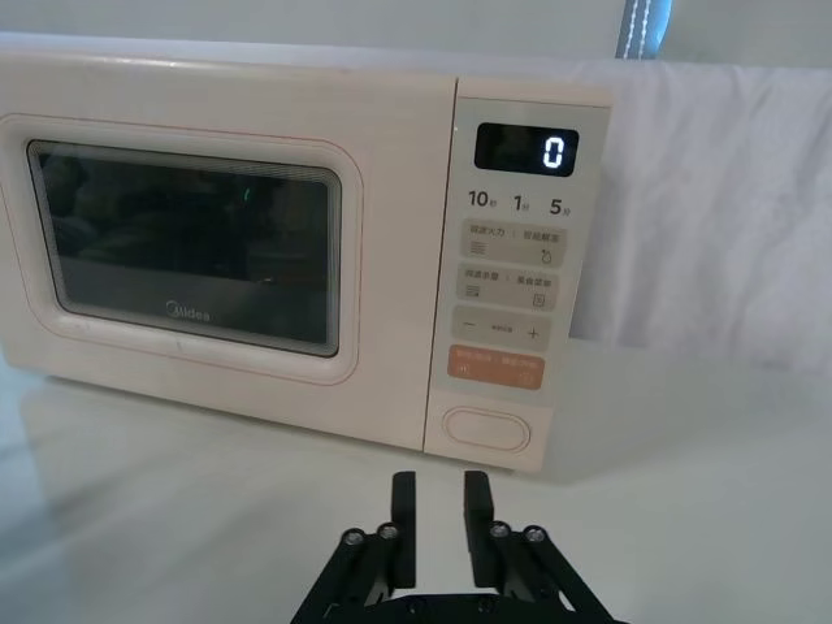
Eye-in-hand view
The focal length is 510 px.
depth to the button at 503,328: 30.8 cm
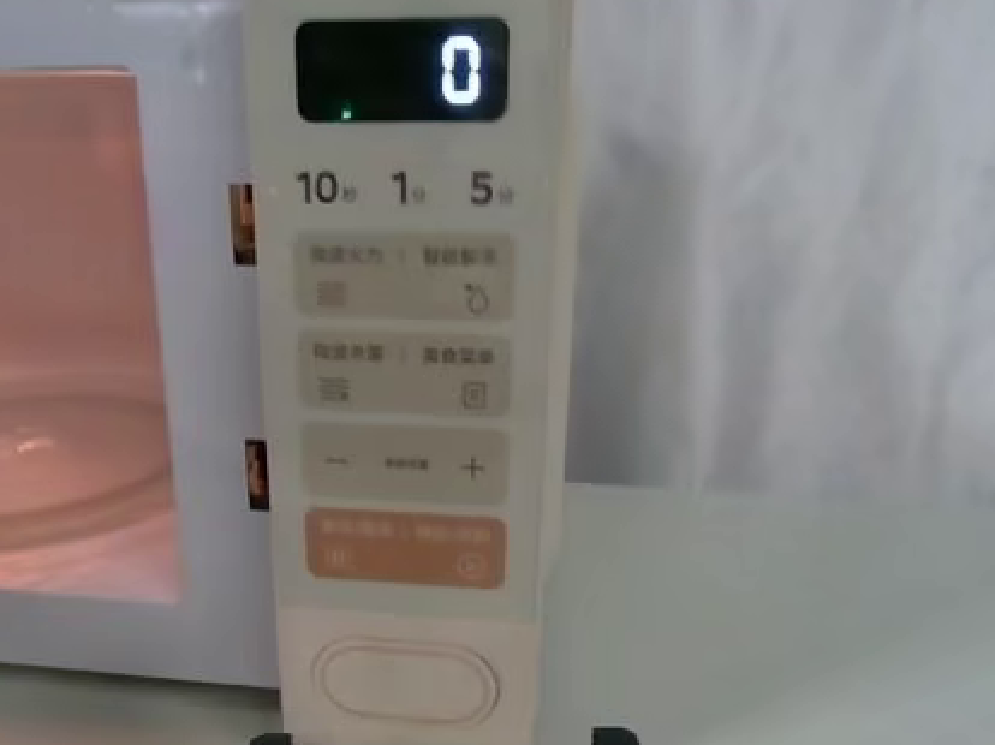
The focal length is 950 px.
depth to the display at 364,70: 23.2 cm
